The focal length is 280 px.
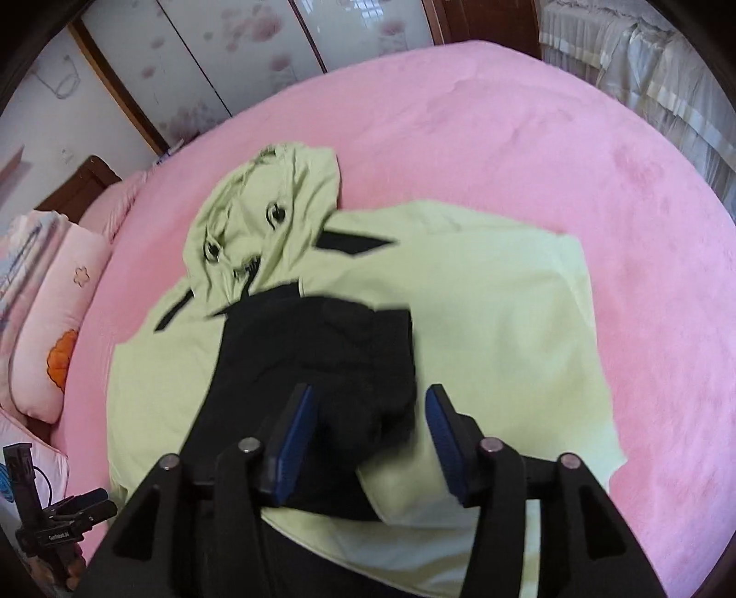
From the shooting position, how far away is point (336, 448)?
130 millimetres

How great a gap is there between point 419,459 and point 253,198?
0.35m

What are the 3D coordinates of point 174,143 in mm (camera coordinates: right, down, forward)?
(-1488, -1321, 1452)

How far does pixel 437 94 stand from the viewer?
41.7cm

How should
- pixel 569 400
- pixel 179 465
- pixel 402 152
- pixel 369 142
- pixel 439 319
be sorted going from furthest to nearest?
pixel 369 142, pixel 402 152, pixel 439 319, pixel 569 400, pixel 179 465

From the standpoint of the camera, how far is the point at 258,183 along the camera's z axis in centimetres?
33.8

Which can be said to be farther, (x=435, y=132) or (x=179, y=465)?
(x=435, y=132)

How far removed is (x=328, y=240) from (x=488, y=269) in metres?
0.15

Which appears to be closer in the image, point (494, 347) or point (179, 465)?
point (179, 465)

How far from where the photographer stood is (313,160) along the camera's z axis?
1.091ft

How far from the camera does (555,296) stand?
167 millimetres

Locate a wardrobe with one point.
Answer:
(230,60)

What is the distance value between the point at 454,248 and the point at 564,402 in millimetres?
141

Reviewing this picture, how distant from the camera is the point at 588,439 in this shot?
0.12 metres

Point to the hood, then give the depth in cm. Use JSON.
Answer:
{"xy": [266, 215], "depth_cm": 31.0}

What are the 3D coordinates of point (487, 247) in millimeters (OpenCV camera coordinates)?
(94, -55, 205)

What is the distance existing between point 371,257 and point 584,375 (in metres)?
0.19

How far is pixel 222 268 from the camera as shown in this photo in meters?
0.31

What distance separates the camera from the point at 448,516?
124 millimetres
